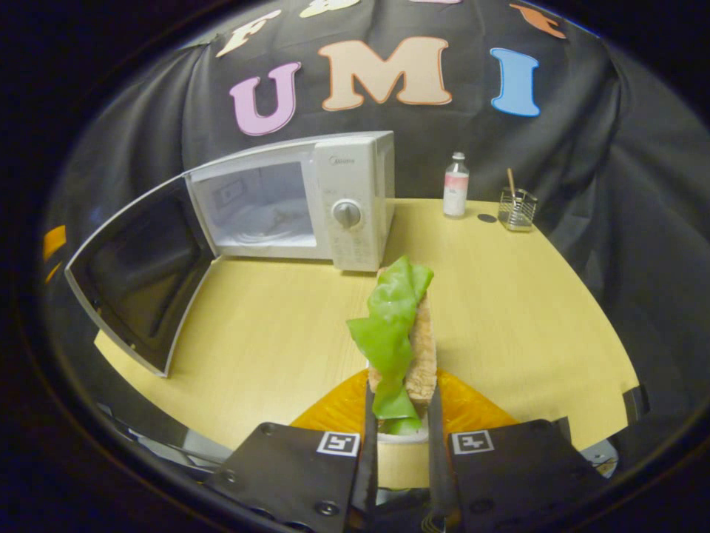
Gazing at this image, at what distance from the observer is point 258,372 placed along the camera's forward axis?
0.280 metres

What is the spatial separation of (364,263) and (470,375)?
26.4 centimetres

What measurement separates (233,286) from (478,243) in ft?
1.738

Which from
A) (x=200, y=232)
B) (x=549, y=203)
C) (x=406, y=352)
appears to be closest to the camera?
(x=406, y=352)

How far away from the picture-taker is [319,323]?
34.5 cm

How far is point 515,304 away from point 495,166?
1.601 feet

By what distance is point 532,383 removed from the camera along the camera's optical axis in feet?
0.664

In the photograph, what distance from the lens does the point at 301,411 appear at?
23.1 cm

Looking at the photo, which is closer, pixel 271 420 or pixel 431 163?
pixel 271 420

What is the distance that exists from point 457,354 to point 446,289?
0.445 feet

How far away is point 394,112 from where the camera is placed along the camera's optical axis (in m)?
0.510

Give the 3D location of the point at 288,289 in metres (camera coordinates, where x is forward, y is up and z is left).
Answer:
(0.415, -0.045, 0.123)

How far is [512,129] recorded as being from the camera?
0.446m

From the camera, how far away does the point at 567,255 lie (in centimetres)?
61.6

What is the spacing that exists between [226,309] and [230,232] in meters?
0.223

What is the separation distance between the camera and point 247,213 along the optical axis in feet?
1.677

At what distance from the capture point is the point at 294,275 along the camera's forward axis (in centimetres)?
44.6

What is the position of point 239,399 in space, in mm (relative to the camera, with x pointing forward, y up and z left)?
(245, -198, 170)

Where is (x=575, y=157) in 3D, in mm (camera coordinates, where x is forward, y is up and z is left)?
(415, 412, -661)

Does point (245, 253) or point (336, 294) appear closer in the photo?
point (336, 294)

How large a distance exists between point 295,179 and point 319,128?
1.080 ft

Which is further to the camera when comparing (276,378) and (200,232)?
(200,232)

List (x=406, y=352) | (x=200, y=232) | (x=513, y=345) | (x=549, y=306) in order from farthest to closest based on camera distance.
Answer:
(x=200, y=232) > (x=549, y=306) > (x=513, y=345) > (x=406, y=352)
